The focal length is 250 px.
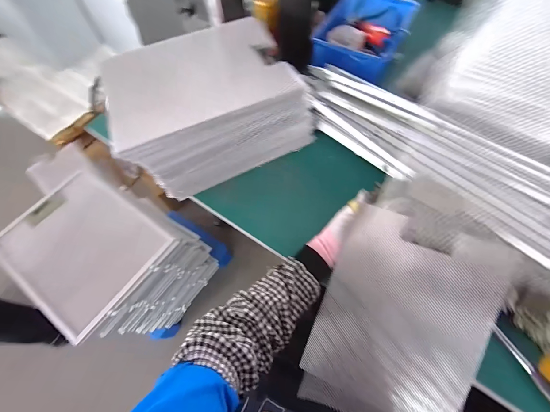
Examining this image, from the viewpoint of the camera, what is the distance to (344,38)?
64.2 cm

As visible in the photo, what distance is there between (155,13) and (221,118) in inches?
69.78

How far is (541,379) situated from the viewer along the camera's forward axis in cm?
37.3

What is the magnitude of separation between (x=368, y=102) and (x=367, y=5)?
1.268 ft

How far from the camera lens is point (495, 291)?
1.295 ft

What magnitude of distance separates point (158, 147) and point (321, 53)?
0.498 meters

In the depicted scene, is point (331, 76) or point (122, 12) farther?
point (122, 12)

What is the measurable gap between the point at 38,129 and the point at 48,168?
1.571 ft

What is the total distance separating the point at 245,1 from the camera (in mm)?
650

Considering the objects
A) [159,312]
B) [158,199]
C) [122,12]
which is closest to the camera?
[159,312]

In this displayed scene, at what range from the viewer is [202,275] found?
889 mm

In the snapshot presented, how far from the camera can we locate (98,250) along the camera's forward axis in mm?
561

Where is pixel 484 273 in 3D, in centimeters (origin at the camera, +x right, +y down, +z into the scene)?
(33.6, 10.8, 39.9)

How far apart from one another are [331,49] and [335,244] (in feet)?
1.669

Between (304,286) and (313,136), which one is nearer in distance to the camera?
(304,286)

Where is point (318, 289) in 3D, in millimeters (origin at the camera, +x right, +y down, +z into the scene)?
(73, 140, 417)

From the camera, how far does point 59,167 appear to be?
62.31 inches

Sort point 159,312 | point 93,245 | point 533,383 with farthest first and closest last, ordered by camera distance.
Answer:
point 159,312 → point 93,245 → point 533,383

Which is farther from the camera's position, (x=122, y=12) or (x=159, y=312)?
(x=122, y=12)

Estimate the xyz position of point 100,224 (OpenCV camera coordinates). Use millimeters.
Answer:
(-400, 42, 571)

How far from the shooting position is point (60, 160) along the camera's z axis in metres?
1.583

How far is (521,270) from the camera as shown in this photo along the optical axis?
40.3 centimetres

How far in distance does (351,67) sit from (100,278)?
778mm
